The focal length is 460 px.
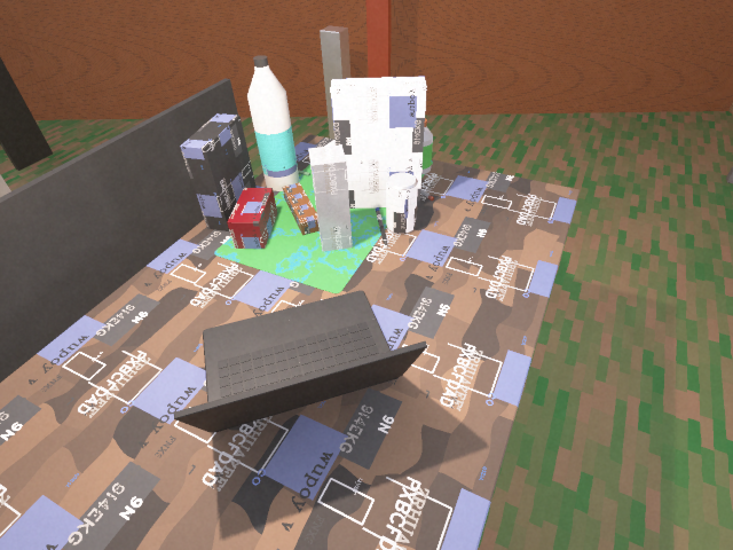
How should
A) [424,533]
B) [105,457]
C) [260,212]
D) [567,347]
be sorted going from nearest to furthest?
[424,533], [105,457], [260,212], [567,347]

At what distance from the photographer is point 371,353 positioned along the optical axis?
768mm

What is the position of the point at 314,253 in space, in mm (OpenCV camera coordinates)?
(-112, -46, 983)

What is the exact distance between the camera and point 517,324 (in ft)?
2.69

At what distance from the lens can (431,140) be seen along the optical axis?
1.16 meters

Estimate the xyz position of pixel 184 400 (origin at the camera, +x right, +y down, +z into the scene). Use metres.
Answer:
(-0.290, 0.200, 0.729)

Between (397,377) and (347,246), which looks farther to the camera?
(347,246)

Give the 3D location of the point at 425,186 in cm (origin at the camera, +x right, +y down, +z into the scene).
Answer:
(15.1, -22.7, 116.8)

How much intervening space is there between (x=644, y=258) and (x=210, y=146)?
7.212 feet

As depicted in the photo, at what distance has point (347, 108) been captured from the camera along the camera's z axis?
93.5 cm

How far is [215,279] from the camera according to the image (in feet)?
3.07

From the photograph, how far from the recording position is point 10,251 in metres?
0.99

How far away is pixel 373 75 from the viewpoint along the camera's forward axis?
239.9 centimetres

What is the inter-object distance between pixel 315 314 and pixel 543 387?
4.149 ft

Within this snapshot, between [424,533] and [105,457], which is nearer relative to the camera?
[424,533]

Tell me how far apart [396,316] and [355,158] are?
384 millimetres

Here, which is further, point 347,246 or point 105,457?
point 347,246

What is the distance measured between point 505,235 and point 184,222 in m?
0.97

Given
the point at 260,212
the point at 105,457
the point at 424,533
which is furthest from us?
the point at 260,212

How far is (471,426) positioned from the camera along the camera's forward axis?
0.68 metres

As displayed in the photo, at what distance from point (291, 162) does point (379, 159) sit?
249mm

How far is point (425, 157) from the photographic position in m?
1.18

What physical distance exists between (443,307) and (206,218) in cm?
57.5
